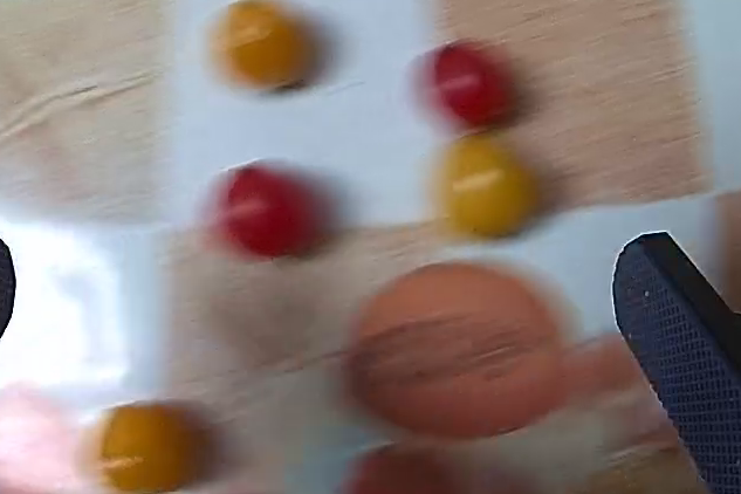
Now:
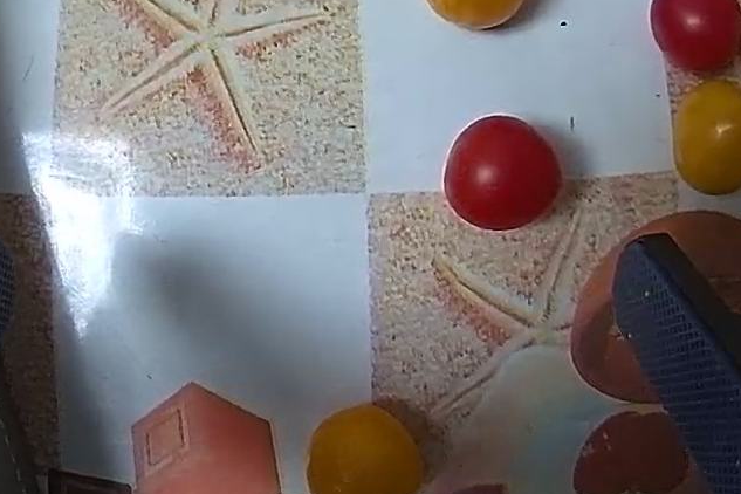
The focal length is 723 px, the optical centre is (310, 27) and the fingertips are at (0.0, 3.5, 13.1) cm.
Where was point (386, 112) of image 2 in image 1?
[184, 160]
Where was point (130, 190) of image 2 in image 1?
out of view
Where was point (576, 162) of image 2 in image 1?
[341, 210]
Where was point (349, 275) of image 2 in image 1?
[143, 295]
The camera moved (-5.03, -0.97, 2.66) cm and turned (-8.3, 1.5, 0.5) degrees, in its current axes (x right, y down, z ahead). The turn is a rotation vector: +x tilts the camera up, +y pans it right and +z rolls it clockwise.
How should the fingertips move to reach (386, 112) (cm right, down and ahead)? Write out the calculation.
Same point in image 1: (184, 160)
Lens distortion: small
With the camera's turn undone = (184, 160) rotated by (8.3, -1.5, -0.5) degrees = (167, 55)
Parallax in x = 167 − 386 = -219 px
Pixels from centre = 167 − 310 = -143 px
Depth = (focal length × move right − pixels from centre × move ahead) / parallax = (723 × (-5.03) − (-143) × 2.66) / (-219) = (-3636.69 − (-380.38)) / (-219) = -3256.31 / (-219) = 14.9 cm
Right of the camera = (x − centre x) × depth / focal length = (386 − 310) × 14.9 / 723 = 1.6 cm
Down from the camera = (y − centre y) × depth / focal length = (112 − 27) × 14.9 / 723 = 1.8 cm
From the fingertips = (right, down, depth) − fingertips = (1.6, 1.8, 14.9) − (0.0, 3.5, 13.1) = (1.6, -1.7, 1.8) cm
Would closing now pinch that exact spot? no
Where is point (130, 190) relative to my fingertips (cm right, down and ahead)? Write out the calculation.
Same point in image 1: out of view, so can't triangulate
Estimated depth ≈ 14.4 cm
Right of the camera ≈ -3.7 cm
Down from the camera ≈ 3.4 cm
From the fingertips = (right, down, depth) − fingertips = (-3.7, 3.4, 14.4) − (0.0, 3.5, 13.1) = (-3.7, -0.1, 1.3) cm
Would closing now pinch that exact spot? maybe
